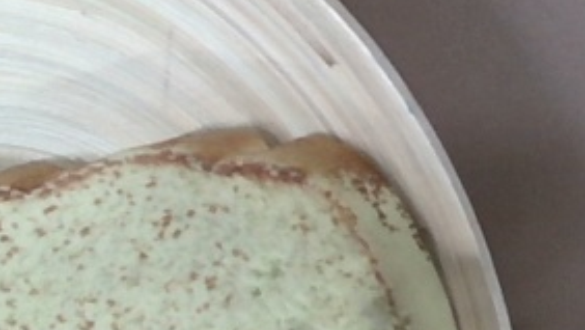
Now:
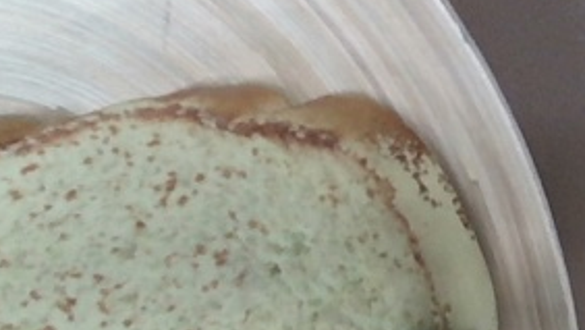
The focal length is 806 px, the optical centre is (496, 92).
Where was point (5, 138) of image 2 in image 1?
[29, 183]
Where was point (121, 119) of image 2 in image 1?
[123, 165]
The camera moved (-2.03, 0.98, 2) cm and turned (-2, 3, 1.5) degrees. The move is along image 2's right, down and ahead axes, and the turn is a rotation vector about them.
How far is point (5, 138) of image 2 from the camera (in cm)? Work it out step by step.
In image 1: (29, 183)
Lens distortion: too large to triangulate
Depth ≈ 17.0 cm
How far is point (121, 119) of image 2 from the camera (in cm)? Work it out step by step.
In image 1: (123, 165)
Lens distortion: small
Corrected for the turn = (123, 165) rotated by (2, -3, -1.5) degrees = (73, 149)
Parallax in x = 73 - 121 = -48 px
Pixels from centre = 73 - 496 = -423 px
Depth = (focal length · move right - pixels from centre · move ahead) / parallax = (806 · (-2.03) - (-423) · 2) / (-48) = (-1636.18 - (-846)) / (-48) = -790.18 / (-48) = 16.5 cm
